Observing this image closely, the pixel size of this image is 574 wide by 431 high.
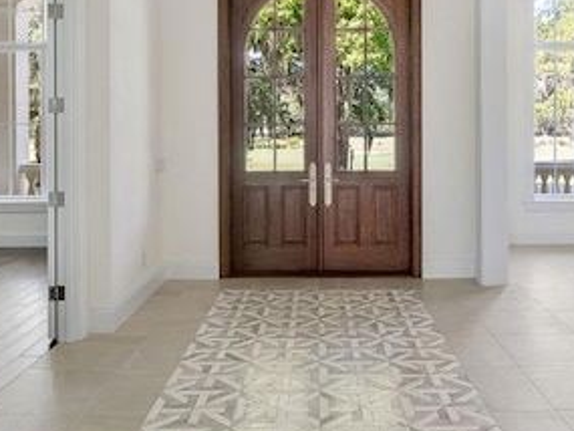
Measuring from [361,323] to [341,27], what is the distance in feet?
9.07

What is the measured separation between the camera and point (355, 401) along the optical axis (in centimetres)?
370

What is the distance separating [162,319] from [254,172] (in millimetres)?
1869

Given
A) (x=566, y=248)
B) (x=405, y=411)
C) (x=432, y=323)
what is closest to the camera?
(x=405, y=411)

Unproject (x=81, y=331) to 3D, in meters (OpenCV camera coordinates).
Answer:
(-1.29, 0.72, 4.94)

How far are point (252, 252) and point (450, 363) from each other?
9.45 ft

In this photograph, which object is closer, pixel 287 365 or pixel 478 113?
pixel 287 365

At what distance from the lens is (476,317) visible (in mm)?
5264

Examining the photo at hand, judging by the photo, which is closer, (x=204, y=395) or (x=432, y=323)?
(x=204, y=395)

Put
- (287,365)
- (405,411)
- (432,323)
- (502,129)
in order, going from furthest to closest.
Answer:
1. (502,129)
2. (432,323)
3. (287,365)
4. (405,411)

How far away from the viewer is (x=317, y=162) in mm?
6674

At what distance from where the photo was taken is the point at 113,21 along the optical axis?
500 centimetres

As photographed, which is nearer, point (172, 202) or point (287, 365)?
point (287, 365)

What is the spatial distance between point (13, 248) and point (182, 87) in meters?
3.42

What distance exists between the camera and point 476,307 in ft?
18.2

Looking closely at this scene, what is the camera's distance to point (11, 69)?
8865mm

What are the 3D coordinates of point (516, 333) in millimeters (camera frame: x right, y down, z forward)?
(1470, 748, 4848)

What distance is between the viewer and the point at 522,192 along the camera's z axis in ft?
27.9

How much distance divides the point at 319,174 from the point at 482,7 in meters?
2.00

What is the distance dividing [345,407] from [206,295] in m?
2.63

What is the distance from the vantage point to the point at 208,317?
5.38 meters

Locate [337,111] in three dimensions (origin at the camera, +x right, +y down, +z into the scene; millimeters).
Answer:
(447, -919, 6610)

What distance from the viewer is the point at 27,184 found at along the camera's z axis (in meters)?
8.95
